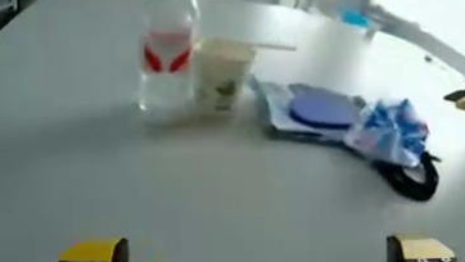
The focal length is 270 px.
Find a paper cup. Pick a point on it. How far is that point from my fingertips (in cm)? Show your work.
Where the fingertips would meet: at (243, 229), depth ≈ 12.4 cm
Paper cup: at (221, 62), depth ≈ 27.5 cm
Forward = object depth − fingertip depth = 27.5 − 12.4 = 15.1 cm
Right of the fingertips ≈ -2.6 cm
Down from the fingertips ≈ -11.4 cm
Distance = √(forward² + right² + down²) = √(15.1² + (-2.6)² + (-11.4)²) = 19.1 cm
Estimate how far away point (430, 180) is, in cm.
31.3
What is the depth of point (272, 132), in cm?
33.1
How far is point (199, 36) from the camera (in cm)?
56.9
